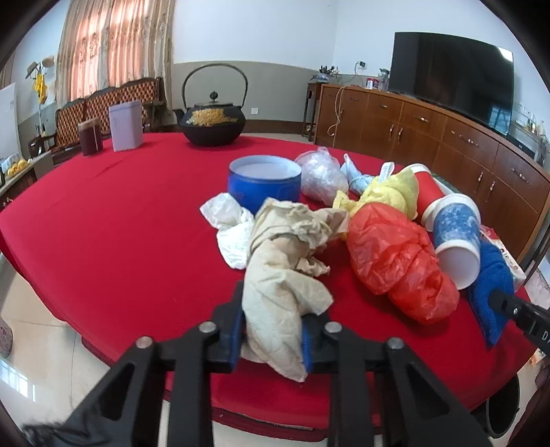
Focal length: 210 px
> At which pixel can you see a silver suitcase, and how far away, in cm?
I can't answer that: there isn't a silver suitcase in the photo.
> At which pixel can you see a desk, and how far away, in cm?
(x=103, y=223), 18.2 centimeters
